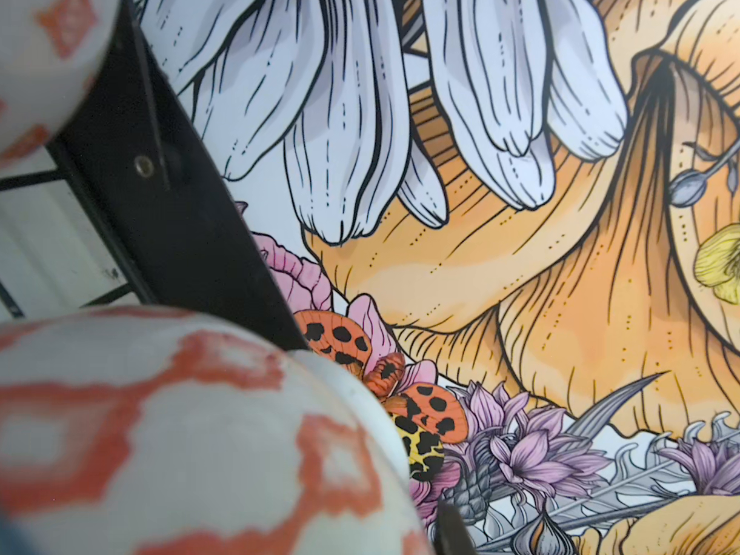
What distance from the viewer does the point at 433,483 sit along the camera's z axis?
0.30 meters

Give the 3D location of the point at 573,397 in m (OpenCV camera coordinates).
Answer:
(0.123, 0.068, 0.232)

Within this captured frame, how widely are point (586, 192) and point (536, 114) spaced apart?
0.136ft

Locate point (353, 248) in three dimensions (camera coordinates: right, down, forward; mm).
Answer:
(-8, -14, 228)

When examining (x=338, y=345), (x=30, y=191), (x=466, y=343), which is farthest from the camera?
(x=338, y=345)

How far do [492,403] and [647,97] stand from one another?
6.83 inches

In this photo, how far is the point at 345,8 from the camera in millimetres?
178

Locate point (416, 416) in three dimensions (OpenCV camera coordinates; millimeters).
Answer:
(32, 89, 271)

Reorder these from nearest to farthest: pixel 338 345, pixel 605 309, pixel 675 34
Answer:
1. pixel 675 34
2. pixel 605 309
3. pixel 338 345

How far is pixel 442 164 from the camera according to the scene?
0.638 ft

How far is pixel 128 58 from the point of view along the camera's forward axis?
0.357 ft

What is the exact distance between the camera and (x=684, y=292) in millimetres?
189

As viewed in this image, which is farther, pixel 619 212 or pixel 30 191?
pixel 619 212

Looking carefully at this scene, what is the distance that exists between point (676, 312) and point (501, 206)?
0.345 feet

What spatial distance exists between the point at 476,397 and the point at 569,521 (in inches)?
5.00

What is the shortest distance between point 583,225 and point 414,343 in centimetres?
11.3

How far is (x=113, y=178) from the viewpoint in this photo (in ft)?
0.42

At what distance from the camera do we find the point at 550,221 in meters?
0.19

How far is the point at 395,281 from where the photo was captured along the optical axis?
22.9cm

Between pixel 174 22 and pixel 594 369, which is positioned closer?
pixel 174 22

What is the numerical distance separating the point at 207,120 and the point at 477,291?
162 mm

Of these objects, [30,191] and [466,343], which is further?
[466,343]

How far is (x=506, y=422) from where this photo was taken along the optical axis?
0.25 metres
